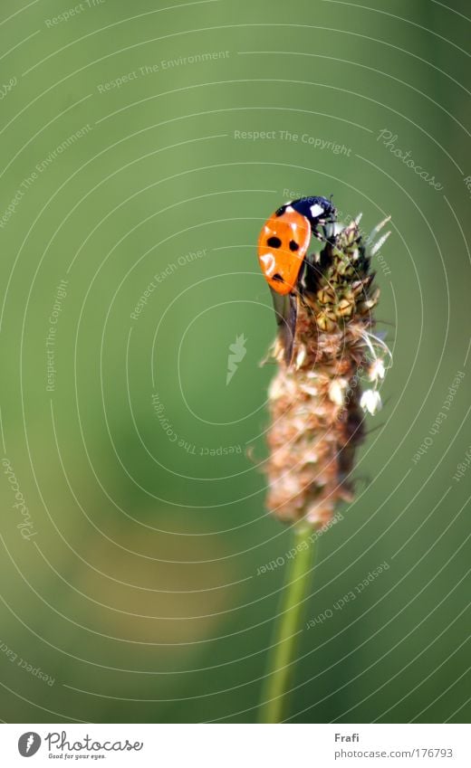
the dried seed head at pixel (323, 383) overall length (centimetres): 1.7
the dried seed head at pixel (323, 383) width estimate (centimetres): 0.6
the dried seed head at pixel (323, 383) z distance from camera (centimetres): 6.6
